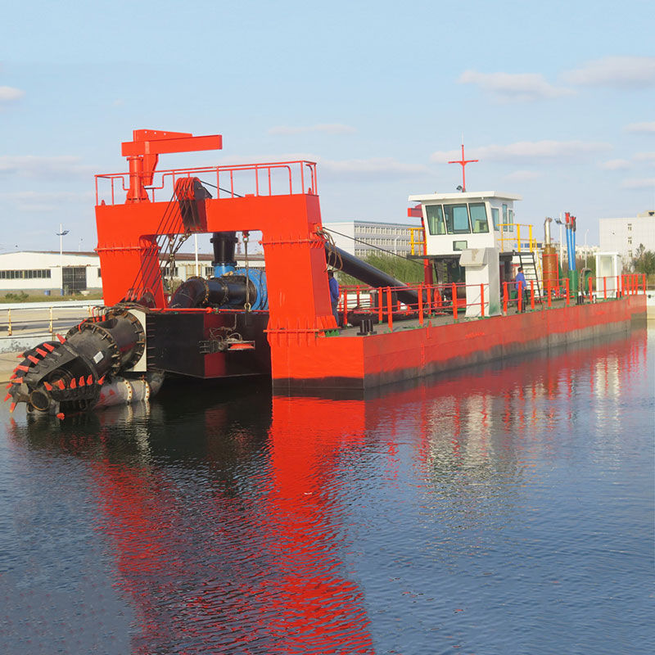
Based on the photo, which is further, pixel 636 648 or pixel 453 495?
pixel 453 495

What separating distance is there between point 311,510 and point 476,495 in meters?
2.23

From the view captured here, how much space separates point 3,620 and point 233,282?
51.3ft

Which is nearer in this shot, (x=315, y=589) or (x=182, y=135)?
(x=315, y=589)

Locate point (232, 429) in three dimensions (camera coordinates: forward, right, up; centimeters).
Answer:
(1712, -179, -193)

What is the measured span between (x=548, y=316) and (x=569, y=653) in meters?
25.7

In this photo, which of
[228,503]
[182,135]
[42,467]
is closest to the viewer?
[228,503]

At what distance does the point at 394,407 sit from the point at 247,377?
674cm

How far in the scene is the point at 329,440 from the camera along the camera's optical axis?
1566 cm

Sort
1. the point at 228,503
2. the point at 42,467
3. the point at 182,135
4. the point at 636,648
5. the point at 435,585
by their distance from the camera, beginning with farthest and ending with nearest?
the point at 182,135 → the point at 42,467 → the point at 228,503 → the point at 435,585 → the point at 636,648

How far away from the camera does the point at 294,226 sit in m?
20.1

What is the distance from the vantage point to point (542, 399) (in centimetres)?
2014

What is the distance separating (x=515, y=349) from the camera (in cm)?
2903

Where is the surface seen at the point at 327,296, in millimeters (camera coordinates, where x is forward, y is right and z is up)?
(20844, 9, 708)

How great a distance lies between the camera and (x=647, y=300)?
48938 mm

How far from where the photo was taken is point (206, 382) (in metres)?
24.0

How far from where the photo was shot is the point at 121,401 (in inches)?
796

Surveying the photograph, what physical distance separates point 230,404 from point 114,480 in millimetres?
7209

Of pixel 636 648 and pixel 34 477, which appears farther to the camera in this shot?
pixel 34 477

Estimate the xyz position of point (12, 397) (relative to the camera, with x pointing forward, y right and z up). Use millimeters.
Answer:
(18734, -6529, -1452)

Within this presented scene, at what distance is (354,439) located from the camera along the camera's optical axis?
1572 cm

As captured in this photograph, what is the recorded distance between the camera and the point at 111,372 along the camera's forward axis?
19906mm

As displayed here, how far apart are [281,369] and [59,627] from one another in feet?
42.8
